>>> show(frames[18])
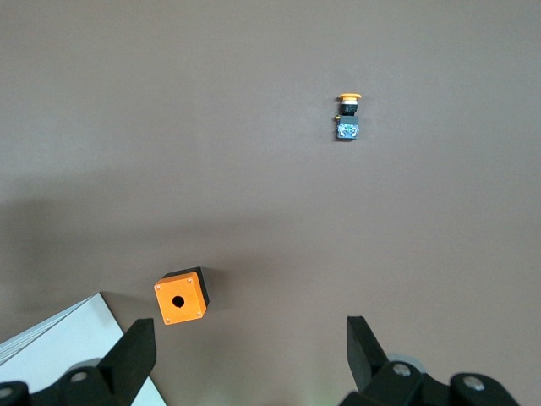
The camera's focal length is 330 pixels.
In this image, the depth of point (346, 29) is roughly 57 cm.
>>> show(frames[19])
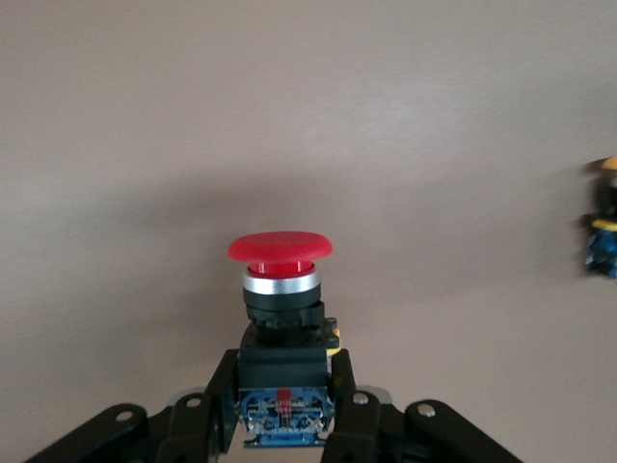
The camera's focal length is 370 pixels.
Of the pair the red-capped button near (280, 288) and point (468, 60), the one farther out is point (468, 60).
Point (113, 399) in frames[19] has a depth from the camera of 27 cm.
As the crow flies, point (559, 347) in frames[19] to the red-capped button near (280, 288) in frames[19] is 24 cm.
